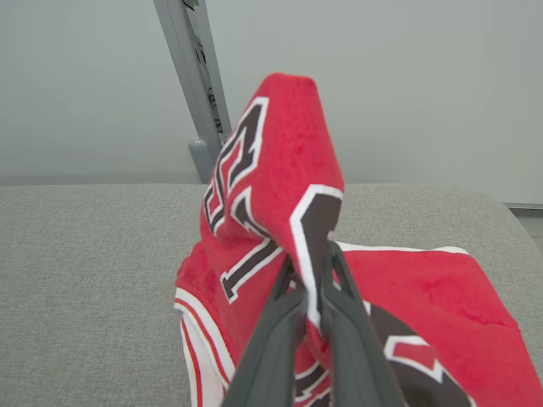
Which object, point column 99, row 318 or the vertical metal post at column 190, row 73, has more distance to the camera? Use a full sentence.
=> The vertical metal post at column 190, row 73 is the more distant one.
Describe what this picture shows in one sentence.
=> A dark gripper pinches a red fabric item with black and white lettering, lifting part of it above a grey surface.
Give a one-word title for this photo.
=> Grasping
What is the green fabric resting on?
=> The fabric is red, not green; it's on a grey surface.
